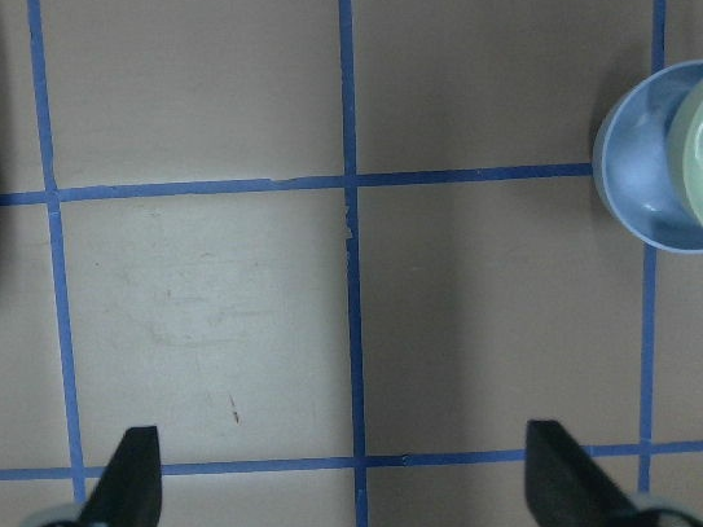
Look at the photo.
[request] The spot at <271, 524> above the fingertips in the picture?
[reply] Nope.
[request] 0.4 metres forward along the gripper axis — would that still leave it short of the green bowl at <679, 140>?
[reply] Nope.
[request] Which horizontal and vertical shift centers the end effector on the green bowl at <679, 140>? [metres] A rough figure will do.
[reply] Roughly 0.25 metres right and 0.08 metres up.
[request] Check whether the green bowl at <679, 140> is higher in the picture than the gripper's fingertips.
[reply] Yep.
